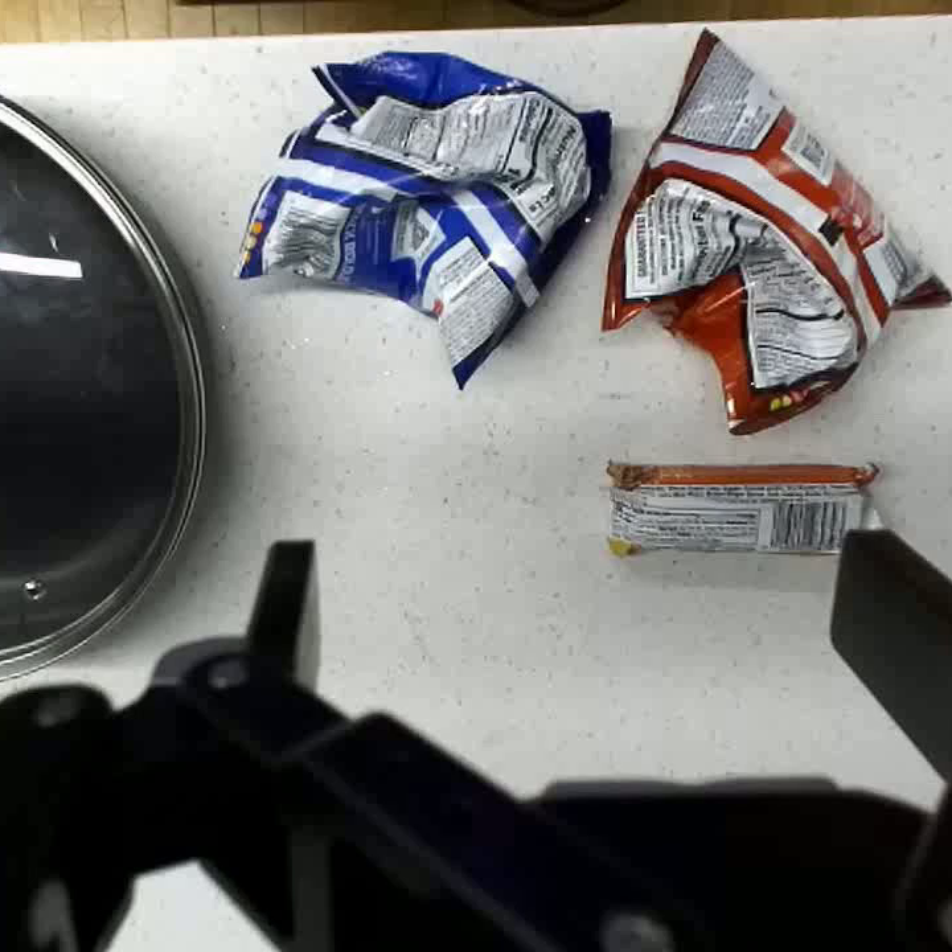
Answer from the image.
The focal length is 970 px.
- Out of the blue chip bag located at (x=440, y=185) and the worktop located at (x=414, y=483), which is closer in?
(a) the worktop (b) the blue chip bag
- b
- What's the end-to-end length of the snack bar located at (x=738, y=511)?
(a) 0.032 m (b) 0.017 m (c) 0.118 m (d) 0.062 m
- c
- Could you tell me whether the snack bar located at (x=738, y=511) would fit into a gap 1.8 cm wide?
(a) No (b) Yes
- a
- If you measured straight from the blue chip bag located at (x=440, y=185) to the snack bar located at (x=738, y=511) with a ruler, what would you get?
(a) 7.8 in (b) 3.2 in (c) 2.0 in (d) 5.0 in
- a
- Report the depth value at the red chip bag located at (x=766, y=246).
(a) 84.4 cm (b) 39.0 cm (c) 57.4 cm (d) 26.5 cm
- b
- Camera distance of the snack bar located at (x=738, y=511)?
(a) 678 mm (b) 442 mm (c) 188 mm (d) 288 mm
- b
